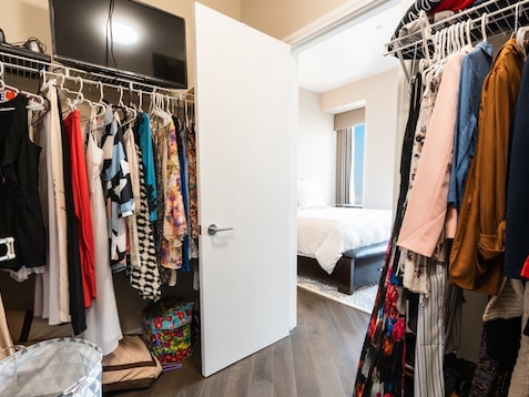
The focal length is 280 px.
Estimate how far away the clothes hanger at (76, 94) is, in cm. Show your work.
Opposite edges: (62, 73), (66, 113)
Real size ≈ 20.3 cm
Apparent size = √((66 - 62)² + (113 - 73)²) = 40 px
Depth = focal length × real size / apparent size = 280 × 20.3 / 40 = 142.1 cm
